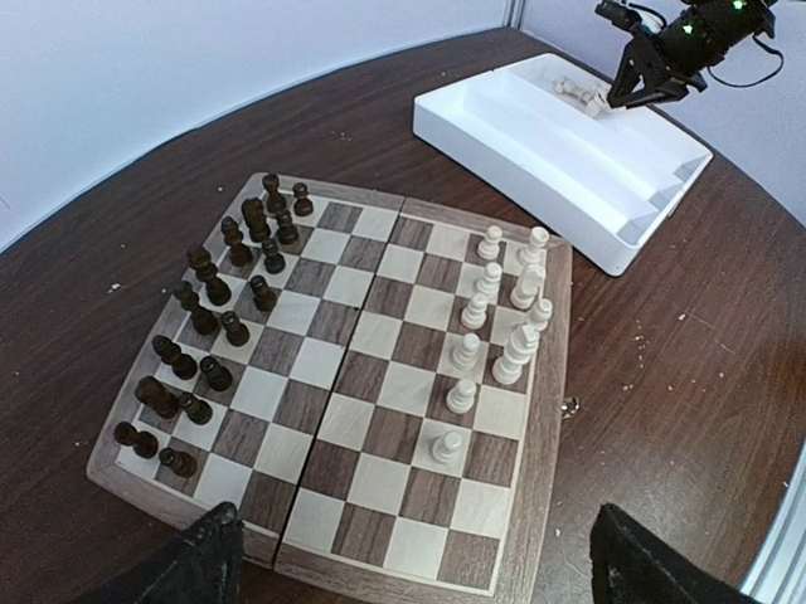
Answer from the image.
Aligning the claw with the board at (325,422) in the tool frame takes 55 mm left and 71 mm down.
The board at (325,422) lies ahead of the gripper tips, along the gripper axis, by 131 mm.
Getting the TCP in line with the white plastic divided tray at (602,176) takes 182 mm right and 56 mm up.
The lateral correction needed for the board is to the left.
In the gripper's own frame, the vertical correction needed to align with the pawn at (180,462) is 75 mm down.
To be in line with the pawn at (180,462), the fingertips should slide 135 mm left.
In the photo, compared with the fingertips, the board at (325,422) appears higher.
